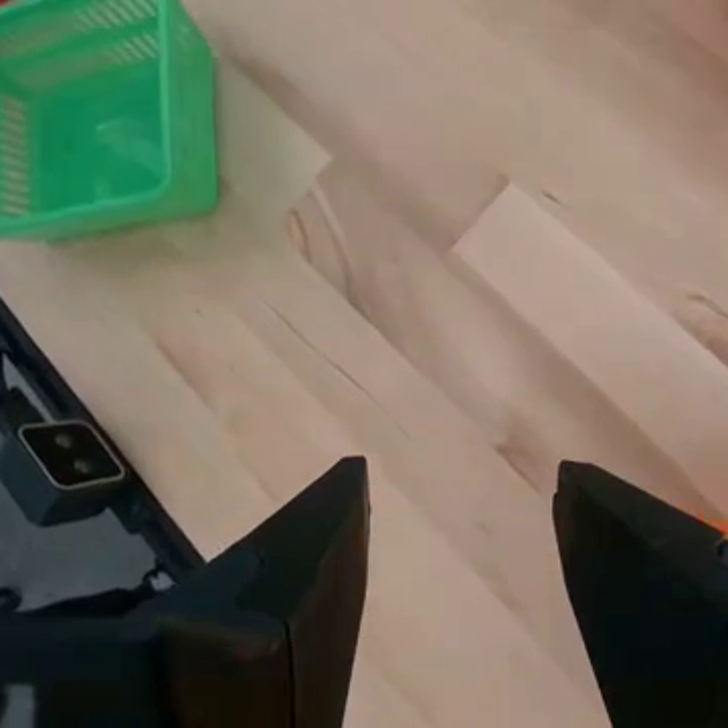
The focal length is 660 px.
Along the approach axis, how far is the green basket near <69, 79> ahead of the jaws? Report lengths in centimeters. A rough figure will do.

Around 31cm to go.

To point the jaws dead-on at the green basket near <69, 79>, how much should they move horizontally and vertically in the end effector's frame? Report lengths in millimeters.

The alignment correction needed for the green basket near <69, 79> in the gripper's frame is 203mm to the left and 80mm up.

